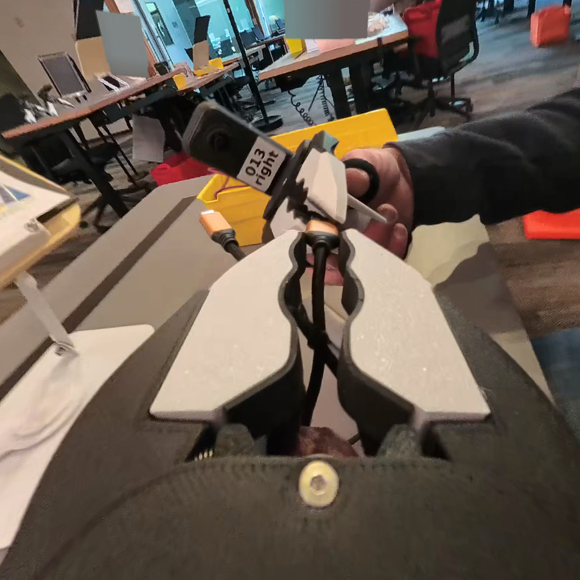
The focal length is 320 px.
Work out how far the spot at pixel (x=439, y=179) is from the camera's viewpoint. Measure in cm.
28.0 cm
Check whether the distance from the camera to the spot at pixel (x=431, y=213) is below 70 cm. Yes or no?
yes
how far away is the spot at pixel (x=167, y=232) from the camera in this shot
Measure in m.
0.663 m
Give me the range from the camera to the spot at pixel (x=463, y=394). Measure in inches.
2.6 in
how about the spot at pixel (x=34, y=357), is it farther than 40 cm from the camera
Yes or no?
yes
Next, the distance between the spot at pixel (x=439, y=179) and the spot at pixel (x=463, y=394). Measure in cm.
26.9 cm
